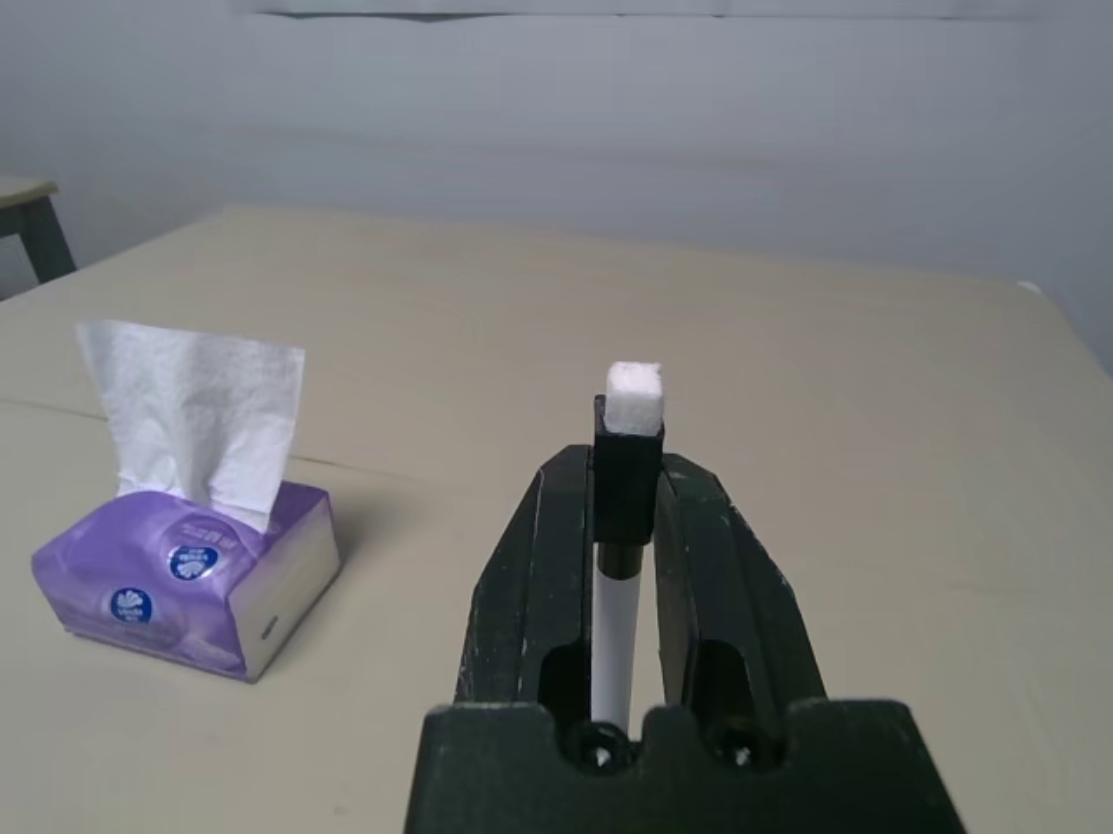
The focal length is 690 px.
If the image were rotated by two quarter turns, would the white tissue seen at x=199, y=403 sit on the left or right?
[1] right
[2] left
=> 1
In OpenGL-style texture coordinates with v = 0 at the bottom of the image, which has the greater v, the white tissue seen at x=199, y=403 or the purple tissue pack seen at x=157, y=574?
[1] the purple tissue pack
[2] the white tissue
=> 2
